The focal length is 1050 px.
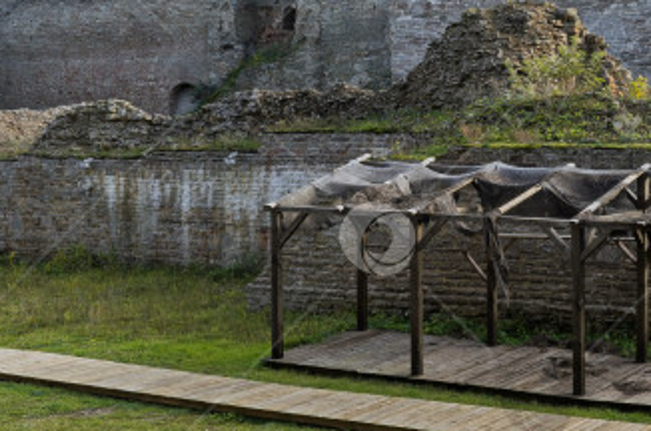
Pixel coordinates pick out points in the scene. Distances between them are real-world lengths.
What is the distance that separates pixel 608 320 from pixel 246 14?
28.5 m

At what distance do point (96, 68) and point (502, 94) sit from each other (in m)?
28.0

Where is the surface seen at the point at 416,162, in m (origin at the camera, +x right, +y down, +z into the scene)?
(1.09, -0.63, 12.58)

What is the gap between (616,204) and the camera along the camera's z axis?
1160 cm

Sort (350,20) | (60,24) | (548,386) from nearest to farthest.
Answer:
(548,386) < (350,20) < (60,24)

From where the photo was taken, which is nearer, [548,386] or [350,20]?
[548,386]

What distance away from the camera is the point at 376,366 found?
10682 mm

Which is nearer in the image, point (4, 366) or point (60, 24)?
point (4, 366)

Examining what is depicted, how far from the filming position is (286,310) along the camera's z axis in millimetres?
13556

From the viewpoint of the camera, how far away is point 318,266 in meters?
13.6

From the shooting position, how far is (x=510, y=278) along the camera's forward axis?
473 inches

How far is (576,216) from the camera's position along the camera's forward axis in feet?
31.9

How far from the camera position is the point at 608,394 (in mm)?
9196

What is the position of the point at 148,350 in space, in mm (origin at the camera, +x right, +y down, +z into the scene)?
(-1870, 1436, 12067)

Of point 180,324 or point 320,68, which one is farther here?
point 320,68

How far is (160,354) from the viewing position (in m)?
11.8

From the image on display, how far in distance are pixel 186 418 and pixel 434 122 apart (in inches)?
273

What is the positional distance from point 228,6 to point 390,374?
28.7m

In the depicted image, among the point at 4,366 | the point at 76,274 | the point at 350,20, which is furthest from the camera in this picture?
the point at 350,20

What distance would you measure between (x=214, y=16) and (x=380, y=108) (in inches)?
879

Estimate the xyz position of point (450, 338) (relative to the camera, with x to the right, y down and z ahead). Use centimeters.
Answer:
(140, 136, 1181)

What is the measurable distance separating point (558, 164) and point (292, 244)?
3.67 m

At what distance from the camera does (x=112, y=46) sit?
131 feet
